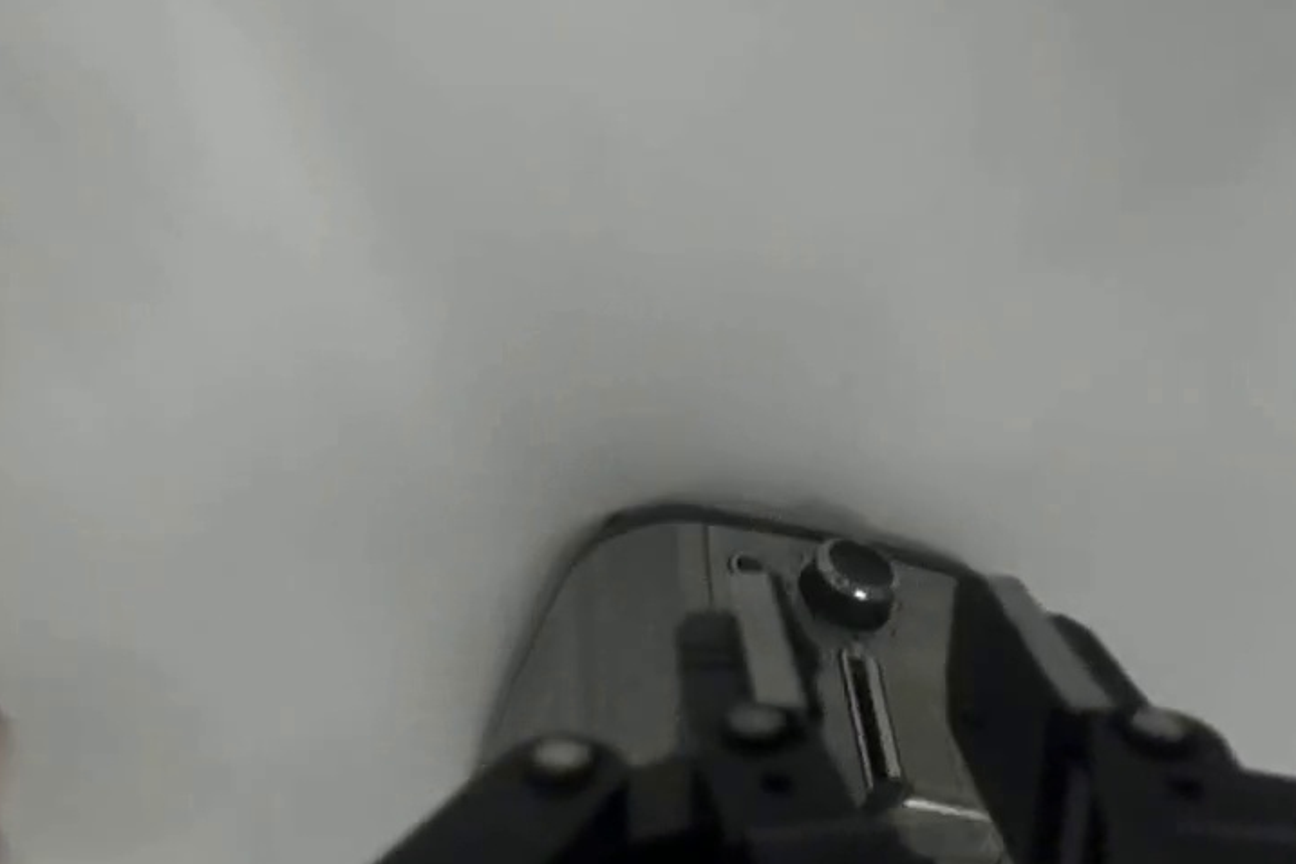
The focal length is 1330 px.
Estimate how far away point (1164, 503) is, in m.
0.423
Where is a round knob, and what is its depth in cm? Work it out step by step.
Pixel: (848, 579)
Endpoints: (810, 564), (892, 605)
Span in the image = √((892 − 810)² + (605 − 564)²) = 92 px
Real span ≈ 2.6 cm
Depth = focal length × real span / span in the image = 1330 × 2.6 / 92 = 37.6 cm
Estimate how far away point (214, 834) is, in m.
0.492
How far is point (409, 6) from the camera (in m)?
0.340
